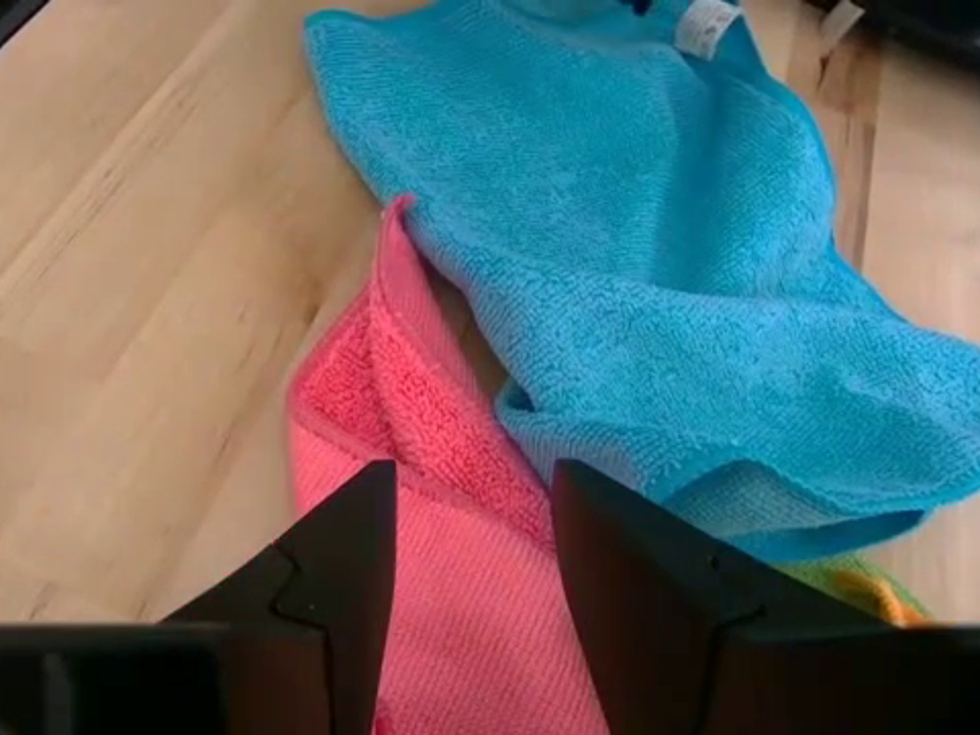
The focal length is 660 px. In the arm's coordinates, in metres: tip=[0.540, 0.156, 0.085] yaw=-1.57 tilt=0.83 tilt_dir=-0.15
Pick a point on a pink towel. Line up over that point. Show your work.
Pink towel: at (417, 552)
Where the gripper would land: (416, 566)
Offset right in the picture ≈ 0.001 m
Offset up in the picture ≈ 0.004 m
Picture right, in the arm's axes = (cos(yaw), sin(yaw)) = (cos(-1.57), sin(-1.57)) = (0.001, -1.000)
Picture up, in the arm's axes = (-sin(yaw), cos(yaw)) = (1.000, 0.001)
Move = offset right × picture right + offset up × picture up = 0.001 × (0.001, -1.000) + 0.004 × (1.000, 0.001) = (0.004, -0.001) m
Goal = tip + move = (0.540, 0.156) + (0.004, -0.001) = (0.544, 0.155) m
Length of the move = √(0.004² + (-0.001)²) = 0.004 m
Lined up before the move (within 0.02 m)? 0.004 < 0.02, so yes
